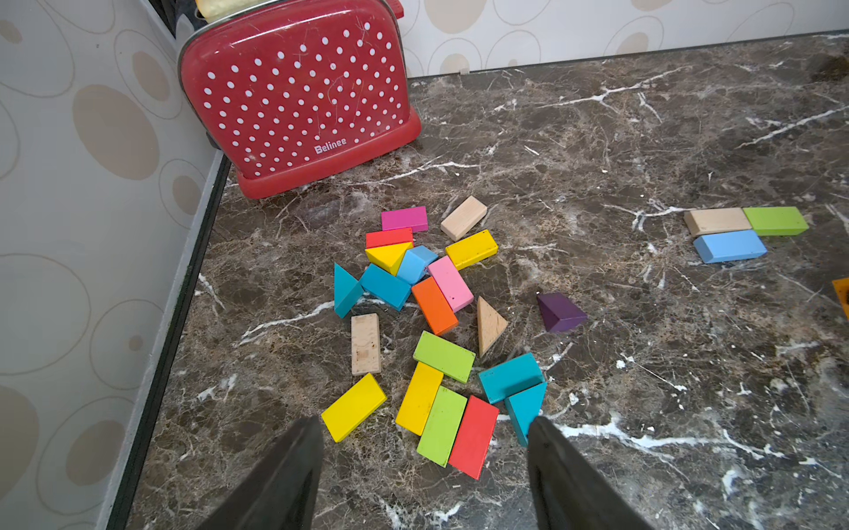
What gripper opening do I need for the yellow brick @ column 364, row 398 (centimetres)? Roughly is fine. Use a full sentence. Width-wise, the yellow brick @ column 364, row 398 comes in at 3 cm.
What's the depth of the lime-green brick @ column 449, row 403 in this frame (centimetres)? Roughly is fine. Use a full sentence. The camera is separated from the lime-green brick @ column 449, row 403 by 29 cm.
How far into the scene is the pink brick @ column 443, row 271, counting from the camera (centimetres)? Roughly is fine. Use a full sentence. Along the camera's viewing axis, the pink brick @ column 443, row 271 is 35 cm out.
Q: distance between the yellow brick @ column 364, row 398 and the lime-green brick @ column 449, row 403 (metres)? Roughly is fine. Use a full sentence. The straight-line distance between the yellow brick @ column 364, row 398 and the lime-green brick @ column 449, row 403 is 0.09 m.
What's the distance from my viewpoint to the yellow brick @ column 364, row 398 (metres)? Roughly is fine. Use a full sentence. The distance from the camera to the yellow brick @ column 364, row 398 is 0.30 m.
